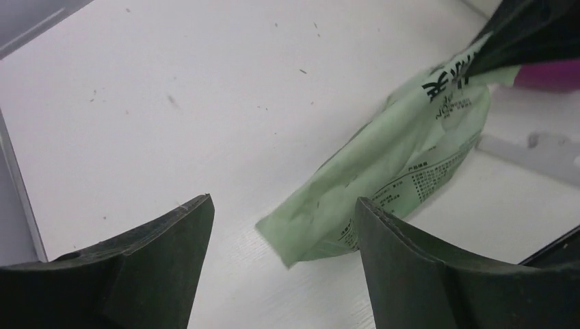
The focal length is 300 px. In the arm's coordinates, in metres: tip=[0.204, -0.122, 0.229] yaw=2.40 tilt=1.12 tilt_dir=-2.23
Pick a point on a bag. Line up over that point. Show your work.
Bag: pixel (401, 157)
Where the gripper would land: (325, 222)
Gap right in the image: about 0.069 m
Gap up in the image: about 0.037 m
Image right, in the arm's axes = (cos(yaw), sin(yaw)) = (cos(2.40), sin(2.40)) = (-0.737, 0.675)
Image up, in the arm's axes = (-sin(yaw), cos(yaw)) = (-0.675, -0.737)
Move = gap right * image right + gap up * image up = 0.069 * (-0.737, 0.675) + 0.037 * (-0.675, -0.737) = (-0.076, 0.019) m
Goal = tip + move = (0.204, -0.122) + (-0.076, 0.019) = (0.128, -0.103) m
Distance to move = sqrt((-0.076)^2 + 0.019^2) = 0.078 m
Lined up before the move (within 0.02 m)? 0.078 >= 0.02, so no
